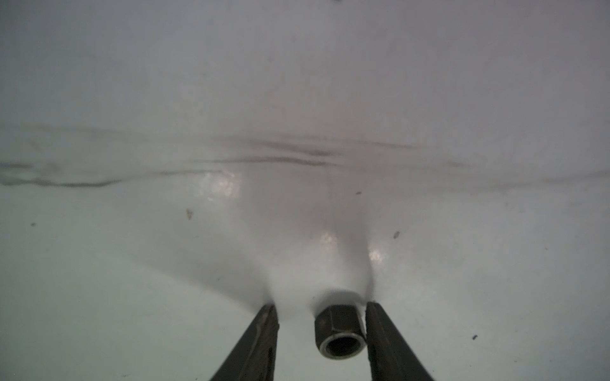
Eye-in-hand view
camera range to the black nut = 3.5 inches.
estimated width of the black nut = 0.8 inches.
